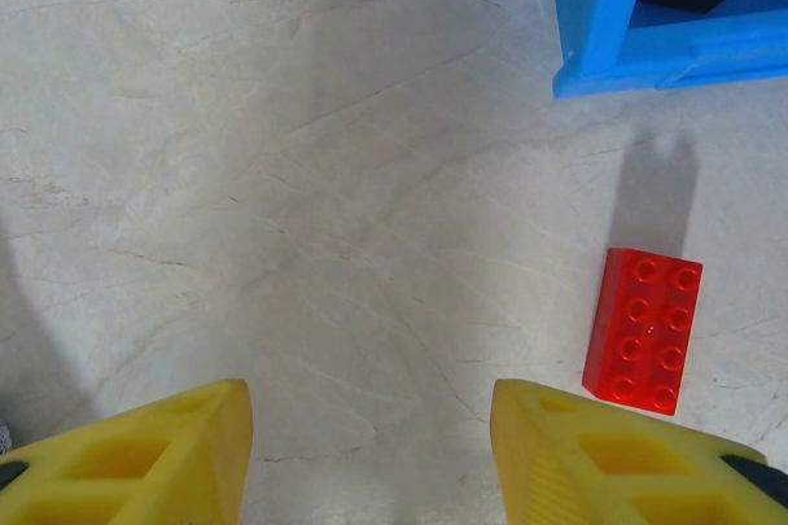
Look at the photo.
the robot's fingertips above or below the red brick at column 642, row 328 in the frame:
Below.
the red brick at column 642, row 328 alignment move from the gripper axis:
Right: 112 mm, then down: 59 mm.
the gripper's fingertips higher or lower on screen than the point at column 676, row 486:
Higher.
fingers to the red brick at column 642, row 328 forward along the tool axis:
96 mm.
